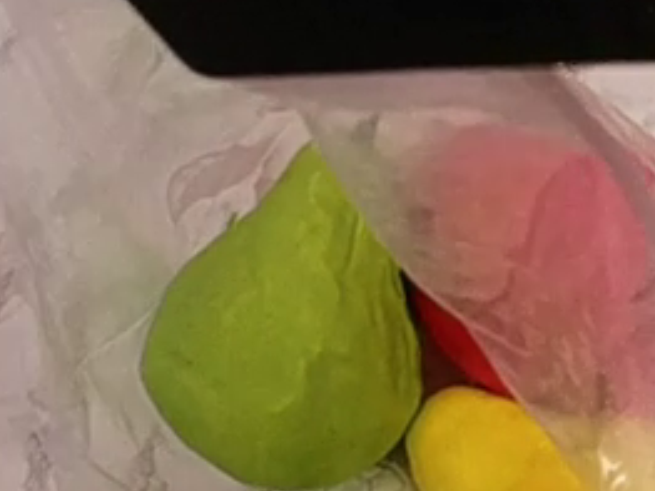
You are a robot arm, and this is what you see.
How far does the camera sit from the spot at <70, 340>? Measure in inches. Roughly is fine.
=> ~14 inches
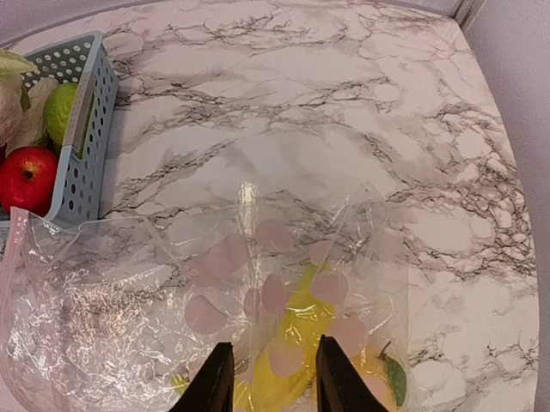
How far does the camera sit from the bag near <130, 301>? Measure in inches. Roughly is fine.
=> ~10 inches
